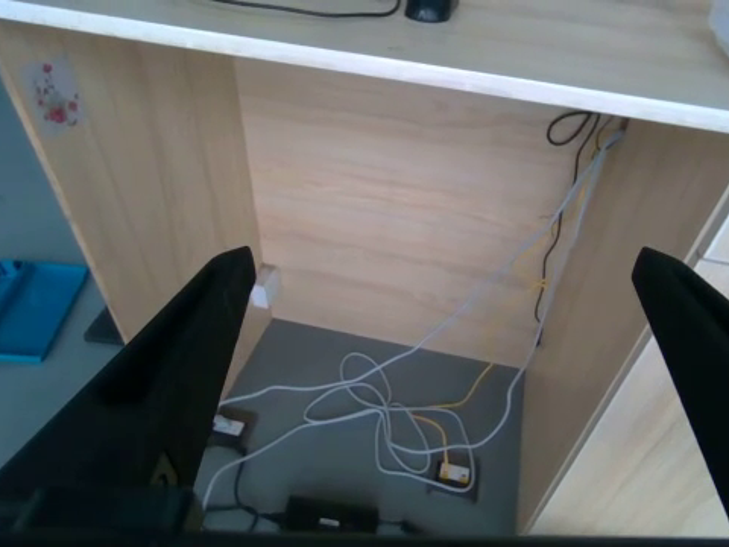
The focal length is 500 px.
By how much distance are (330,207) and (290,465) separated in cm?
62.3

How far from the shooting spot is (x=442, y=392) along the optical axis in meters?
1.326

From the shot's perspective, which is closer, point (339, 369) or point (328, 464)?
point (328, 464)

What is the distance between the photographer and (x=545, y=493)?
909 mm

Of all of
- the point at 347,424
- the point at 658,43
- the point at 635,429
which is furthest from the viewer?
the point at 347,424

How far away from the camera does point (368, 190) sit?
44.84 inches

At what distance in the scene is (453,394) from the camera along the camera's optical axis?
1.324 m

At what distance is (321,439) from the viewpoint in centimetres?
126.8

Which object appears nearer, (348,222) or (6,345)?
(348,222)

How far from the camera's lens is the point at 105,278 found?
0.816 m

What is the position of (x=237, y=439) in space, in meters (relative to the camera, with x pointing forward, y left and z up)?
(1.277, 0.308, -0.410)

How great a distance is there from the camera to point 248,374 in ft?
4.579

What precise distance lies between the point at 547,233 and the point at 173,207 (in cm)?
75.2

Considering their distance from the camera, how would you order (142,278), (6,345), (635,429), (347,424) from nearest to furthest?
(635,429) → (142,278) → (347,424) → (6,345)

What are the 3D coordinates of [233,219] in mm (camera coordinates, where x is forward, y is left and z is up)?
(1164, 288, 119)

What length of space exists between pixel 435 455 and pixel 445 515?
140 mm

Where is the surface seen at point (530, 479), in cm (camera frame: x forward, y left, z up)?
(103.9, -35.3, -43.6)

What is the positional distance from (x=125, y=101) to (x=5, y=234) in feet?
4.364

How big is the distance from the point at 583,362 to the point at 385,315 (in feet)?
2.119

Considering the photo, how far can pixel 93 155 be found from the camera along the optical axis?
0.735m

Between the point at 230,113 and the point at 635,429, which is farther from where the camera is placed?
the point at 230,113

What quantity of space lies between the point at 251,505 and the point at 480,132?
37.59 inches

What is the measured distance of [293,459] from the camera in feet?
4.068
